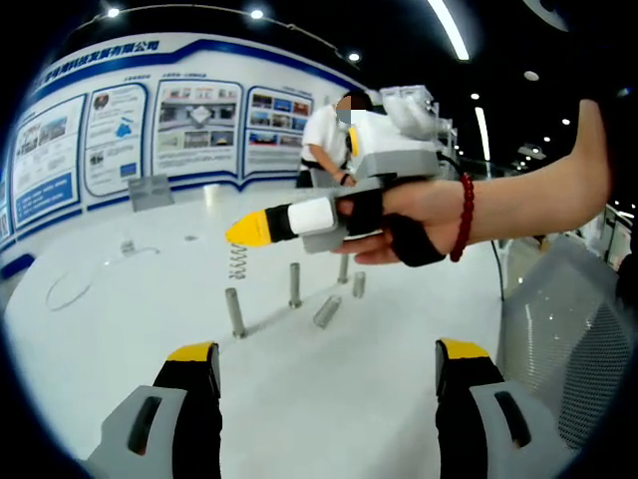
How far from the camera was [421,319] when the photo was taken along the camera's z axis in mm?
240

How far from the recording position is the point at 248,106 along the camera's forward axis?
73.53 inches

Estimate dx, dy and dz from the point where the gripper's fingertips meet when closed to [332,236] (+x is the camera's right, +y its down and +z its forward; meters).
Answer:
(0.003, -0.065, 0.045)

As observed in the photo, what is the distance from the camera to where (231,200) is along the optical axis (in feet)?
3.043

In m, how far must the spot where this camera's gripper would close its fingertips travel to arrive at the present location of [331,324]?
0.121

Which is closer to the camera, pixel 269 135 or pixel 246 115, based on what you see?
pixel 246 115

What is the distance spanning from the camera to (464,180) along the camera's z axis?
0.438 ft

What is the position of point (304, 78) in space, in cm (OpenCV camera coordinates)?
(-26.3, -221.1, 216.8)

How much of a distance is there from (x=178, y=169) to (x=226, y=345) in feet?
6.985

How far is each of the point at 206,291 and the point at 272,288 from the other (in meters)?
0.098

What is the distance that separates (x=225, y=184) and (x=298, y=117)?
1.273 meters

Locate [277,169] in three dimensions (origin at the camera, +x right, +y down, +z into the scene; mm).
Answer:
(-578, -938, 2462)

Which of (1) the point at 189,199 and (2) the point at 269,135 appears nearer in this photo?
(1) the point at 189,199

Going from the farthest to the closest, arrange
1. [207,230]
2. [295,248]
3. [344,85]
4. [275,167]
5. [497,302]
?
[344,85]
[275,167]
[207,230]
[295,248]
[497,302]

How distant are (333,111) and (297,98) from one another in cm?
135.2

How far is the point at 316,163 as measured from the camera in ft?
4.921

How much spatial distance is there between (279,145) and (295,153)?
0.272 metres

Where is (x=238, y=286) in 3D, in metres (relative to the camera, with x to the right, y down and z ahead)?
(-0.125, 0.061, 0.288)

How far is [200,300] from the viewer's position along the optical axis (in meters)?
0.244

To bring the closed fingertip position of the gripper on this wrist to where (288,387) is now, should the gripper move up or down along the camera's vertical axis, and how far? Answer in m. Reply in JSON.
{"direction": "down", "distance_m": 0.063}

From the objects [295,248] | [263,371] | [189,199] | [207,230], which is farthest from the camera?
[189,199]

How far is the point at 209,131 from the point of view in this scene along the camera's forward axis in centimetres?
170.0

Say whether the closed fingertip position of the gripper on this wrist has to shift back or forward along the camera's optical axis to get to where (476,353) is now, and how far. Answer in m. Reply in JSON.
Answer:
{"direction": "back", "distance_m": 0.041}

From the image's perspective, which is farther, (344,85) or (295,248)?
(344,85)

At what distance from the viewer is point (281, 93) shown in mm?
2060

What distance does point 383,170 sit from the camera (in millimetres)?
138

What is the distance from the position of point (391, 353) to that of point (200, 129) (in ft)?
7.581
